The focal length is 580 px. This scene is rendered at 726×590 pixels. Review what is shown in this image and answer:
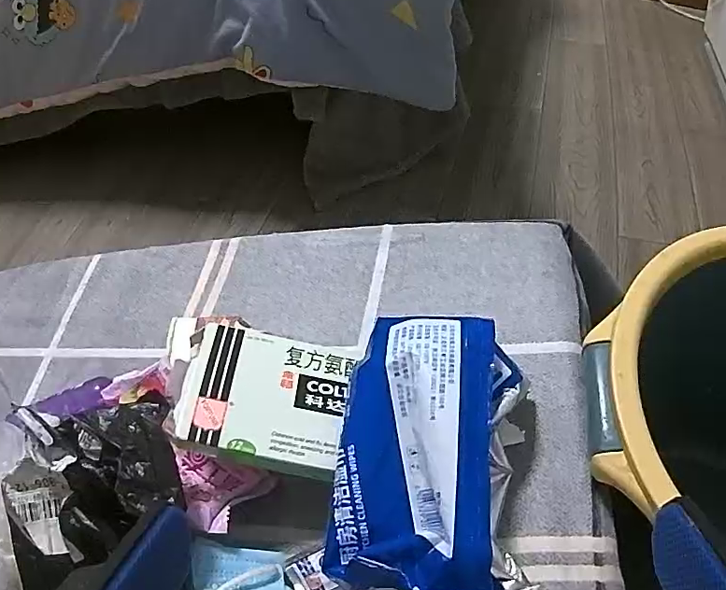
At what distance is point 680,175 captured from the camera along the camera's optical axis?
75.0 cm

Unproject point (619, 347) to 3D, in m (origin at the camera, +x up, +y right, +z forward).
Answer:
(-0.026, 0.132, 0.277)

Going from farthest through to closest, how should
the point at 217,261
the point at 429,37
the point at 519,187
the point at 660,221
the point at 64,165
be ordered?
the point at 64,165 > the point at 519,187 > the point at 660,221 > the point at 429,37 > the point at 217,261

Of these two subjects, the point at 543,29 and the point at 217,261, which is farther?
the point at 543,29

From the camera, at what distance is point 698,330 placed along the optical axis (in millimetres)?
356

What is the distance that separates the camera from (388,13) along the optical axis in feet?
1.909

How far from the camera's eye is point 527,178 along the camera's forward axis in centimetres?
78.3

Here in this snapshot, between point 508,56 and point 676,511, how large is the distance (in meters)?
1.099

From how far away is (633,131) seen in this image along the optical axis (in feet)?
2.738

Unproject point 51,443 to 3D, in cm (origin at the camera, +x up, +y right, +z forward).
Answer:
(-6.3, -14.2, 22.5)

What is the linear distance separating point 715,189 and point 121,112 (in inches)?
44.95

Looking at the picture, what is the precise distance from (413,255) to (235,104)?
790 mm

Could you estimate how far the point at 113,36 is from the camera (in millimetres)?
717

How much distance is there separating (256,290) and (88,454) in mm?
192

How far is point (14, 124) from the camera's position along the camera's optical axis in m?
0.958

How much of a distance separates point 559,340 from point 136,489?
24.3 cm

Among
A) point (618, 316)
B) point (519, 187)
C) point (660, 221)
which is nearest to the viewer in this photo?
point (618, 316)

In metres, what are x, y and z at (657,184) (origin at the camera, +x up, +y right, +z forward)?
(0.169, 0.419, 0.744)

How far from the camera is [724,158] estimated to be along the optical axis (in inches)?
30.30

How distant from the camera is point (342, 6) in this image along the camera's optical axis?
1.919 feet

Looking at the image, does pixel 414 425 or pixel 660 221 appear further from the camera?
pixel 660 221

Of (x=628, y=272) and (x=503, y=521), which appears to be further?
(x=628, y=272)

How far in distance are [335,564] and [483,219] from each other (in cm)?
58.1
